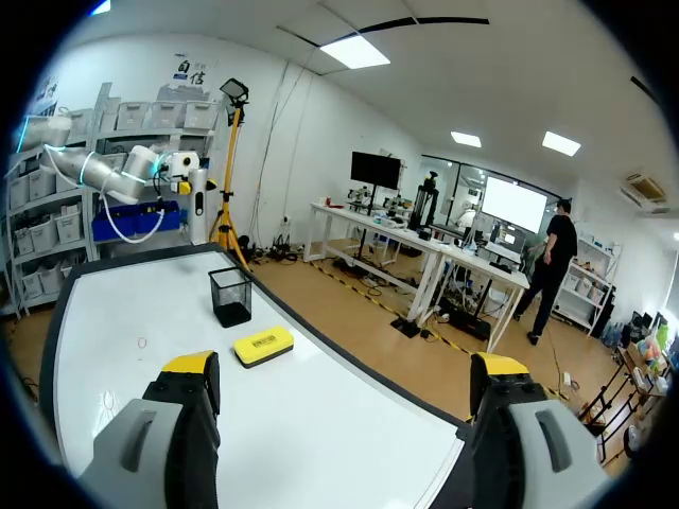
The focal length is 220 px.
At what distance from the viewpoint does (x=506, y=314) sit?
2.230 m

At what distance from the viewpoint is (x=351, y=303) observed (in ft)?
6.944

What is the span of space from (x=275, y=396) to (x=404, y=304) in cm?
213.3

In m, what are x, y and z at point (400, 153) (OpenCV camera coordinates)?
(1.235, -2.373, 4.485)

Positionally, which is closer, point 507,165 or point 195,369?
point 195,369

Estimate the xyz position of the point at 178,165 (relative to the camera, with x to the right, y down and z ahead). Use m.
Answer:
(-0.430, -0.243, 0.423)

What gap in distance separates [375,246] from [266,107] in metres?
2.781

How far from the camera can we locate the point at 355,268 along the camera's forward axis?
294.3 centimetres

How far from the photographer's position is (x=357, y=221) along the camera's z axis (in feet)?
6.954

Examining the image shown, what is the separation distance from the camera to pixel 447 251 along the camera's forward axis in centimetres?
162.6

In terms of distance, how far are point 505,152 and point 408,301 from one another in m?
3.875

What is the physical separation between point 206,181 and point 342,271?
2385mm

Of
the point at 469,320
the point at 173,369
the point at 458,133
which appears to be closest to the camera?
the point at 173,369

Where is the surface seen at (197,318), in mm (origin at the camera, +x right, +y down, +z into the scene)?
(-316, 127, 394)

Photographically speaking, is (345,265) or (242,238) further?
(345,265)

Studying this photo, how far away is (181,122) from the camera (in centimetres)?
116.0

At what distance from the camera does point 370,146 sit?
146.18 inches

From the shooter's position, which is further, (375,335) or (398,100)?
(398,100)

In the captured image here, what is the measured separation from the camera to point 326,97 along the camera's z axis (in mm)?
2606

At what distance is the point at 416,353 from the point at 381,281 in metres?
1.248

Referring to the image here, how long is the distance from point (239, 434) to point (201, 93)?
8.335ft

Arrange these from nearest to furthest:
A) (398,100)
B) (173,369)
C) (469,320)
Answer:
(173,369)
(469,320)
(398,100)

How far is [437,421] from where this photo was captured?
27.3 centimetres
